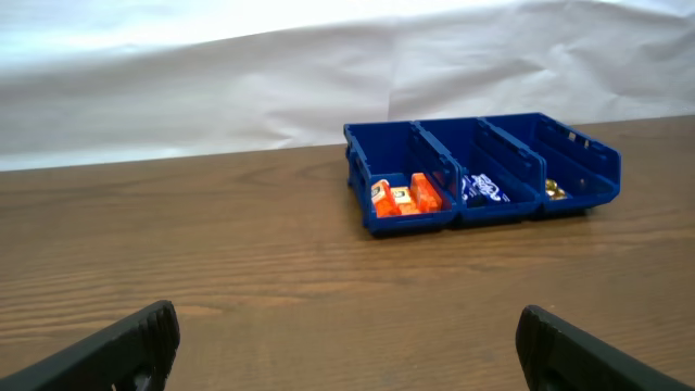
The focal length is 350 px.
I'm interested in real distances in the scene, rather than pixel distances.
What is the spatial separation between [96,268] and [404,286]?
12.40 inches

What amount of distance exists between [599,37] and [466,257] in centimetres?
52.8

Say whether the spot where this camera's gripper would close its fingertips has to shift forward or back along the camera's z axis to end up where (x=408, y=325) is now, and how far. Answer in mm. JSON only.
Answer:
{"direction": "forward", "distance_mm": 202}

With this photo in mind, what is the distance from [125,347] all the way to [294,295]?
0.841 ft

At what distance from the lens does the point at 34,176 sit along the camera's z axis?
21.06 inches

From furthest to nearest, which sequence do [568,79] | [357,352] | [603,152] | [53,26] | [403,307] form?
[568,79]
[53,26]
[603,152]
[403,307]
[357,352]

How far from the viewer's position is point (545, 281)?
1.109 feet

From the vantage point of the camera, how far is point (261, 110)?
0.571 metres

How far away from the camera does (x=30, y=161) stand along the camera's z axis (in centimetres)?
55.6

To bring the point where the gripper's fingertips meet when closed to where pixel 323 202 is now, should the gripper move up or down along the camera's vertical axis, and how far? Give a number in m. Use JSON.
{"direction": "up", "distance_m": 0.028}

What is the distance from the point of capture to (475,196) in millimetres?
416

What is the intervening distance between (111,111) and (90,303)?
1.102ft

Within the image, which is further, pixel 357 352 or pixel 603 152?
pixel 603 152

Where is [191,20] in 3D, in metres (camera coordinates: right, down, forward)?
(-0.209, -0.249, 0.492)

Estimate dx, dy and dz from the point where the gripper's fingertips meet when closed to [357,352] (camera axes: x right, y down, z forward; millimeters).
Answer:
(14, 87, 181)

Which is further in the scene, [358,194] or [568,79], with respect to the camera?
[568,79]

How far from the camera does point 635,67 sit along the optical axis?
656mm

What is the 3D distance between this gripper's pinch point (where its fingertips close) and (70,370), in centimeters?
6.0

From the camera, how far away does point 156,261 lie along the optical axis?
1.220 ft

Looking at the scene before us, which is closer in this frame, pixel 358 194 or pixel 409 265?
pixel 409 265

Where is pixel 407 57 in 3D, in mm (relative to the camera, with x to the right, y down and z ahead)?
(109, -225, 567)

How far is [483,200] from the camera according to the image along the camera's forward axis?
1.359 ft

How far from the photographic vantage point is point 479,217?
0.392m

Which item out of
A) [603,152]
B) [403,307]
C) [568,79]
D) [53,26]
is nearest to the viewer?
[403,307]

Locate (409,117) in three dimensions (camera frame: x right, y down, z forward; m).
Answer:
(0.124, -0.140, 0.624)

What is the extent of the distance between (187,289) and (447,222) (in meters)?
0.277

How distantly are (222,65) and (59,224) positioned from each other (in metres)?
0.302
